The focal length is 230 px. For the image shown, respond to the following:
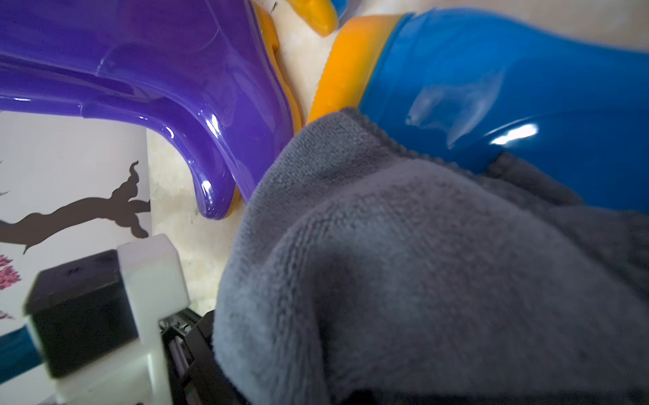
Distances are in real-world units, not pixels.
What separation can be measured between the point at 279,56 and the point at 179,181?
0.351m

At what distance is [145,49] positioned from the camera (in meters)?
0.176

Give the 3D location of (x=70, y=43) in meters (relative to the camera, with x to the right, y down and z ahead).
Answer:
(-0.159, -0.092, 0.146)

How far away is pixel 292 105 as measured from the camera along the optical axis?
0.776ft

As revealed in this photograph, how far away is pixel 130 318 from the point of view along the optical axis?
0.295ft

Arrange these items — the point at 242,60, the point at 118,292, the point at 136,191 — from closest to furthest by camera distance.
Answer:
1. the point at 118,292
2. the point at 242,60
3. the point at 136,191

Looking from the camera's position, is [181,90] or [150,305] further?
[181,90]

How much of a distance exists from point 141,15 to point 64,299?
0.633 feet

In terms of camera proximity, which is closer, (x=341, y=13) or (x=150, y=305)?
(x=150, y=305)

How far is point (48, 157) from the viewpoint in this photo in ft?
1.723

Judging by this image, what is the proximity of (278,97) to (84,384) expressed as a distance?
22.5 cm

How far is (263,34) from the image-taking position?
250mm

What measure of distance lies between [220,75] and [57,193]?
2.019 feet

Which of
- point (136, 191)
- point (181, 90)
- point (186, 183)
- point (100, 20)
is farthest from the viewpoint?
point (136, 191)

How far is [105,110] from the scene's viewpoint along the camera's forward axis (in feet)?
0.789

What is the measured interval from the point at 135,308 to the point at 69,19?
0.578ft

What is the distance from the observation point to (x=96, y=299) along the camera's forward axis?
83 millimetres

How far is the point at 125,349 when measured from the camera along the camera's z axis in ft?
0.291

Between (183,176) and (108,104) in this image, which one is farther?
(183,176)

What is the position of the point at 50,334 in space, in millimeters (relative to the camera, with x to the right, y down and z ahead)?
(-90, 44, 76)

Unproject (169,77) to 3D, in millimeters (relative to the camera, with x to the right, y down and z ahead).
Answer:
(-125, -94, 192)

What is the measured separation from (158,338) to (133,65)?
0.184m

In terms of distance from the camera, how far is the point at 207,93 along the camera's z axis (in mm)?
212
